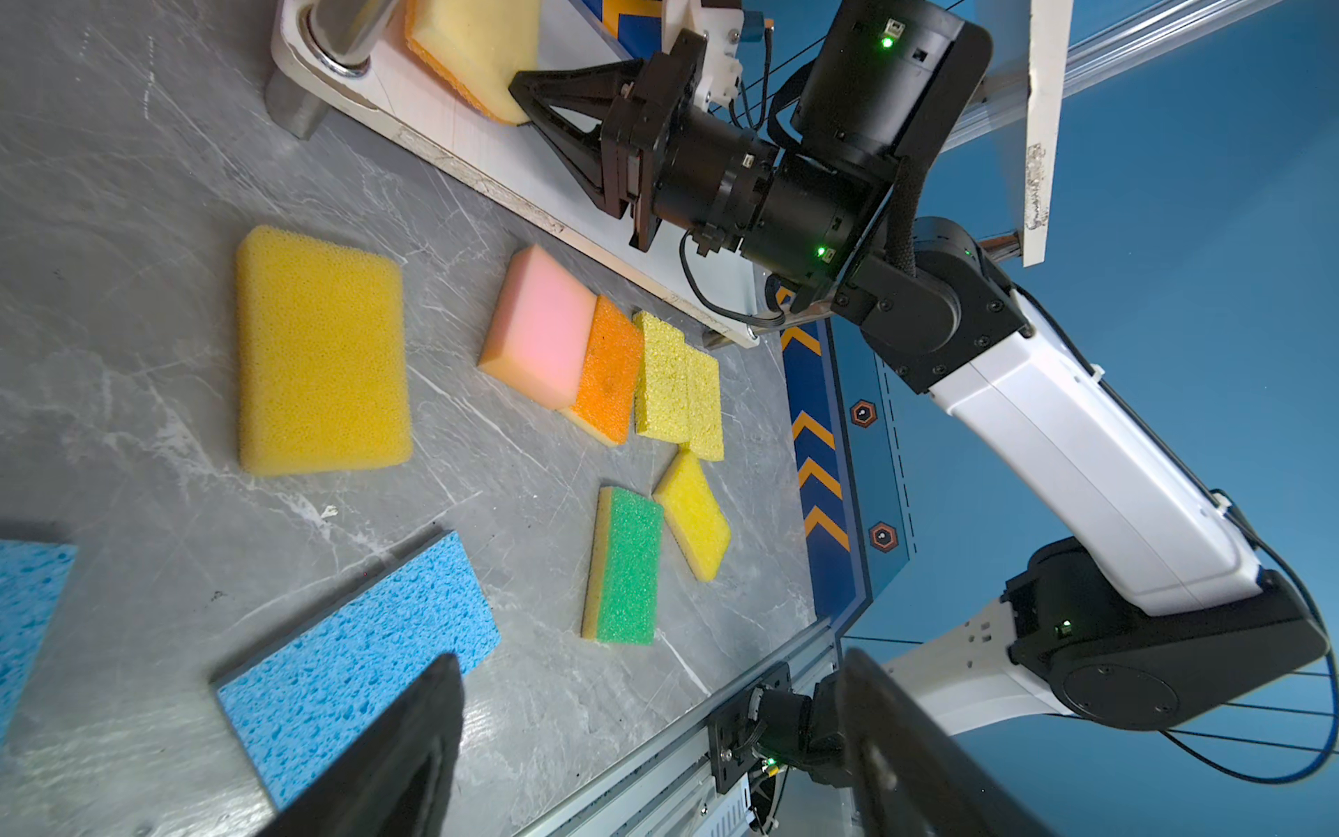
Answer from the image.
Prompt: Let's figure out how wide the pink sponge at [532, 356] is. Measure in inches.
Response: 2.9 inches

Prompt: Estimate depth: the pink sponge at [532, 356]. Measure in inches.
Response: 13.4 inches

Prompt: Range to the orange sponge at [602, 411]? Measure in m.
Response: 0.406 meters

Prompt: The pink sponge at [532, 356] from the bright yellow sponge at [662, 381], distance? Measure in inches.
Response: 7.2 inches

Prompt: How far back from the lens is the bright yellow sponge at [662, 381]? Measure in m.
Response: 0.493 meters

